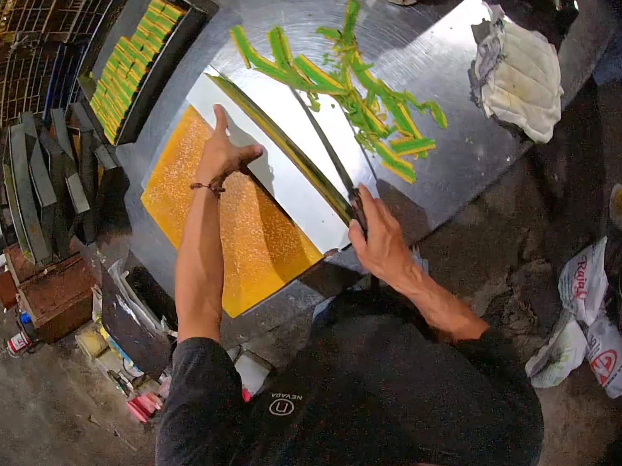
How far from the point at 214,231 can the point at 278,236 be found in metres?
0.16

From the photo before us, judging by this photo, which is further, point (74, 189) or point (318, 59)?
point (74, 189)

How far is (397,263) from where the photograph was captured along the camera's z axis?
0.34m

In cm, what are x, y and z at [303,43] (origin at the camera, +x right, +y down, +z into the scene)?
(-0.3, -34.9, 37.5)

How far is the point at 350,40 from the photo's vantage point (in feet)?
1.15

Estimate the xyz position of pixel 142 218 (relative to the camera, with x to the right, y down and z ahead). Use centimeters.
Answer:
(-49.7, -4.1, 63.9)

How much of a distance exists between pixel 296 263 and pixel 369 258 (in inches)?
7.91

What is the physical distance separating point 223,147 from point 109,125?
44.8 centimetres

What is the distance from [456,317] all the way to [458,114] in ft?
1.07

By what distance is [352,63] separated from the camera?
0.37 m

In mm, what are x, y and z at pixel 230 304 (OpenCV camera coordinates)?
(-203, 187, 617)

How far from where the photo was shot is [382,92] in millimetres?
374

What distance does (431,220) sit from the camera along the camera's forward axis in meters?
0.44

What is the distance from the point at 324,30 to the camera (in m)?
0.36

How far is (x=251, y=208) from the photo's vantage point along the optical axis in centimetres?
50.3

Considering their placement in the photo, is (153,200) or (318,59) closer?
(318,59)

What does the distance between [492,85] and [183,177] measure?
2.150 feet

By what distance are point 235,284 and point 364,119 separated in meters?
0.46

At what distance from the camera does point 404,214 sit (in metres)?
0.45

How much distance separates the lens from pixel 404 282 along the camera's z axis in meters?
0.34
